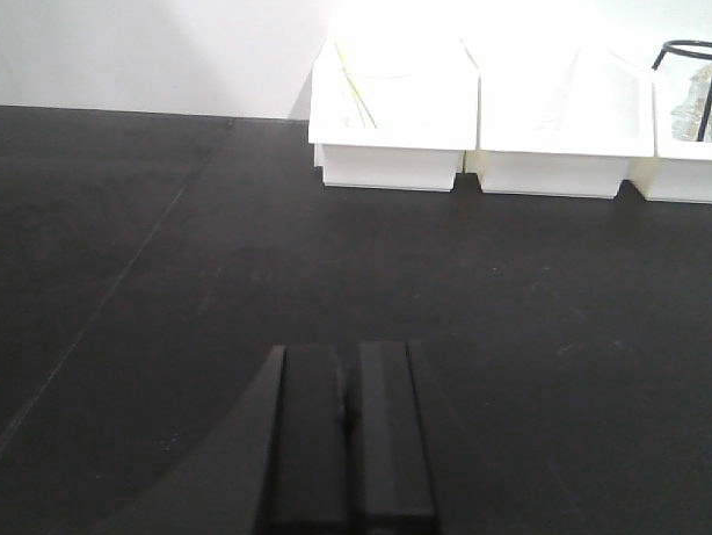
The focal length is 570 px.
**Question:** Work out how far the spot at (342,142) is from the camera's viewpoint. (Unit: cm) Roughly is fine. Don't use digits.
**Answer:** Fifty-two centimetres.

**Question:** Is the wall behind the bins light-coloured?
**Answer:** Yes, it is.

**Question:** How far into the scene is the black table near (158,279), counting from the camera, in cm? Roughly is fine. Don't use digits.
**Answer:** Forty-two centimetres.

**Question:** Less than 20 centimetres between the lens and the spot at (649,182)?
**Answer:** No.

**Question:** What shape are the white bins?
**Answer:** Roughly rectangular

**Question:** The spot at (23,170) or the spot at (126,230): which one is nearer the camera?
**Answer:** The spot at (126,230).

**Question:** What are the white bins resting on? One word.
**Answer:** Table

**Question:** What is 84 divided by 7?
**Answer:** It is 12.

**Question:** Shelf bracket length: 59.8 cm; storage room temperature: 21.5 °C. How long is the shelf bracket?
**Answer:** 59.8 cm

